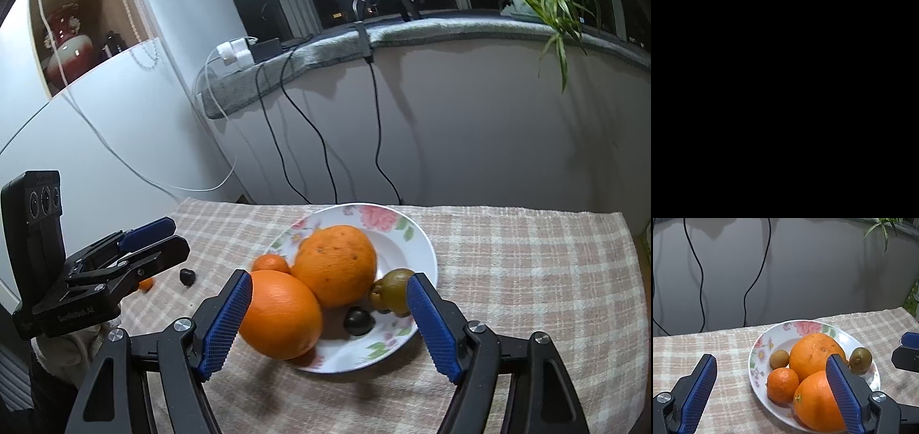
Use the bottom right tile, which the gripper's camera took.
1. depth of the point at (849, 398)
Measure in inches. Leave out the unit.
3.3
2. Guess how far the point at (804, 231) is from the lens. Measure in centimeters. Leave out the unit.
43.2
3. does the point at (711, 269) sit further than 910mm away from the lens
No.
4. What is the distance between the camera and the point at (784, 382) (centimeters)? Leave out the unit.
19.5
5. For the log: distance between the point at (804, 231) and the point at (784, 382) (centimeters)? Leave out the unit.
36.7
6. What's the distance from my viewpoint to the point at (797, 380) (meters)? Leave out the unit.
0.202
